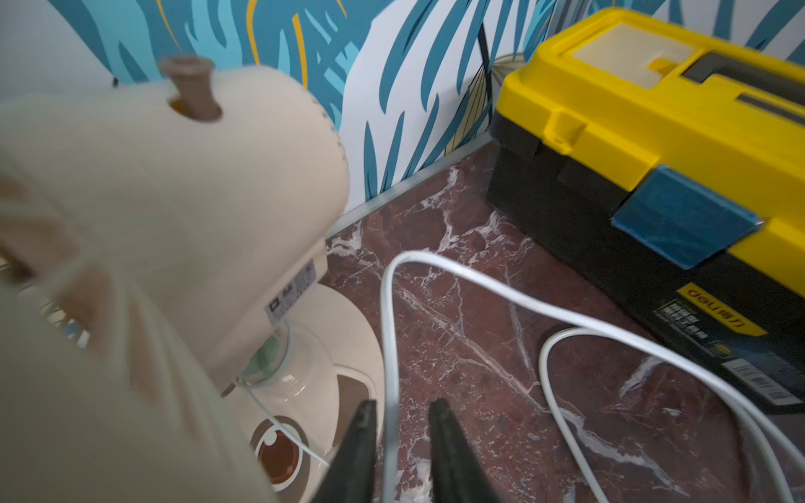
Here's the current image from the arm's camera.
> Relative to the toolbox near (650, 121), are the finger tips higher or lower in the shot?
Lower
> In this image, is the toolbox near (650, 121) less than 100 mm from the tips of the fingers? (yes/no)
No
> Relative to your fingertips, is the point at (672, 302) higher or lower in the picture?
Higher
